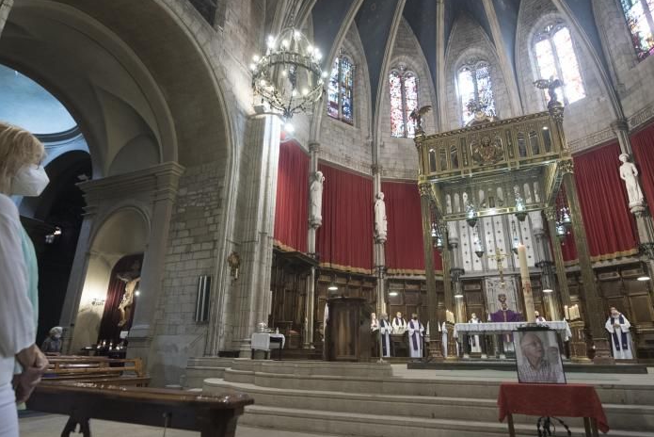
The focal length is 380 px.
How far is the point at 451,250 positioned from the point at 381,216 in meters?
2.97

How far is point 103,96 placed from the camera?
10.9 metres

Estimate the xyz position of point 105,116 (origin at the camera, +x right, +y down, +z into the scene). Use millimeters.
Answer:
(-6210, -2850, 10964)

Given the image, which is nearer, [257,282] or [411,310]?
[257,282]

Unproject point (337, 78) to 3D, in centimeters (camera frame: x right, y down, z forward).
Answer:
(46, -597, 1662)

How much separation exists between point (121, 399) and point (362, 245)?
13209mm

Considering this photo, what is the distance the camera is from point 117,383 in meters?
6.73

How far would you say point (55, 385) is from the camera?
6.39 feet

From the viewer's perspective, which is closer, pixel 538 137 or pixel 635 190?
pixel 538 137

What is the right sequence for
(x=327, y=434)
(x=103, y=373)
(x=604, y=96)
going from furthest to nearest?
1. (x=604, y=96)
2. (x=103, y=373)
3. (x=327, y=434)

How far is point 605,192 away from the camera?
12.5 metres

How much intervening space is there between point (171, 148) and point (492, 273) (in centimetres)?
1153

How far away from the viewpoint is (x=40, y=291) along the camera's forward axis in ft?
49.6

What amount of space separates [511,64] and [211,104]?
41.8 ft

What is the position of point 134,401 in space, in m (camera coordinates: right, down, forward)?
(-0.86, 0.82, 1.69)

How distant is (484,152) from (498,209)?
1.33 m

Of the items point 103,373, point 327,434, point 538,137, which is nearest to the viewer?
point 327,434

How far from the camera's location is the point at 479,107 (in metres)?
9.56

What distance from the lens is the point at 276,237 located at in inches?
473

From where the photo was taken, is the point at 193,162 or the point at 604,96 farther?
the point at 604,96

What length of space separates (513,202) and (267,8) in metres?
9.11

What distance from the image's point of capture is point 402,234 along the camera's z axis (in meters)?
15.3

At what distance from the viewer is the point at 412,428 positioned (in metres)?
3.84
